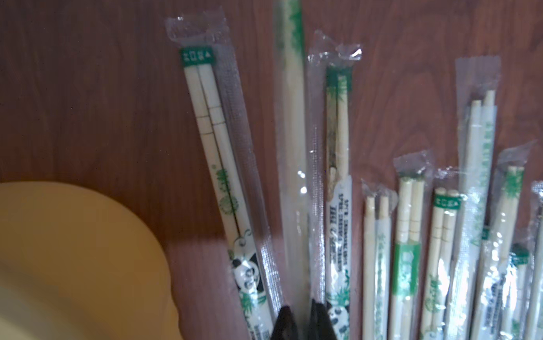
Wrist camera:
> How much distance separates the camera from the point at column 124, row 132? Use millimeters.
111mm
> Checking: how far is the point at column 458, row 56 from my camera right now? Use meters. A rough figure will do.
0.11m
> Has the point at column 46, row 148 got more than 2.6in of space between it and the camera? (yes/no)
yes
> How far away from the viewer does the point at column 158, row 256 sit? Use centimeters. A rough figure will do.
12cm
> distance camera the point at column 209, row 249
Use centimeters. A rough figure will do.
12cm
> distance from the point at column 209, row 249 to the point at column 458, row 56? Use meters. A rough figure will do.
0.14m
